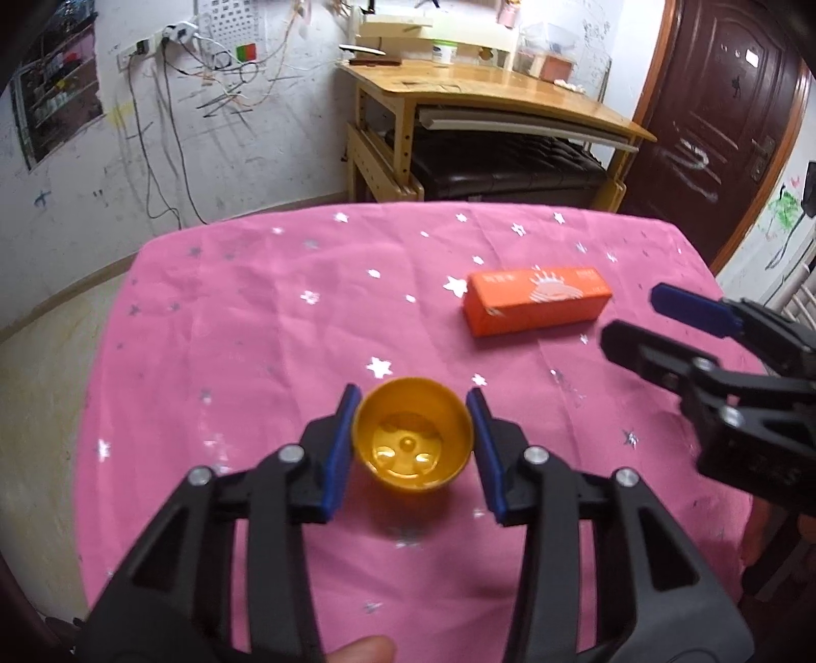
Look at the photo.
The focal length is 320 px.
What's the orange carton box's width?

0.032 metres

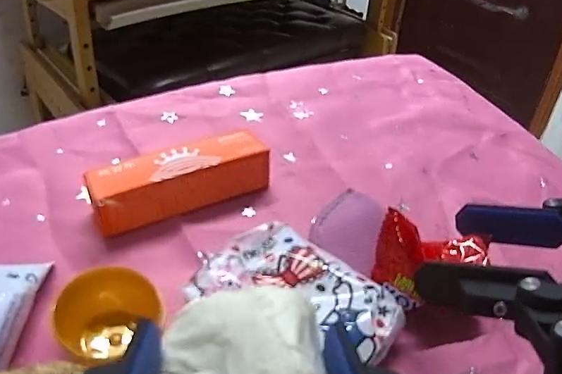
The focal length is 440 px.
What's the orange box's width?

0.033 metres

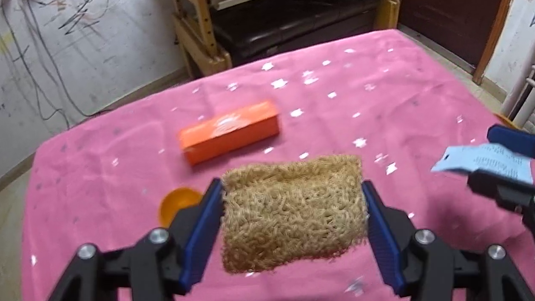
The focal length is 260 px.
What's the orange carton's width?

0.033 metres

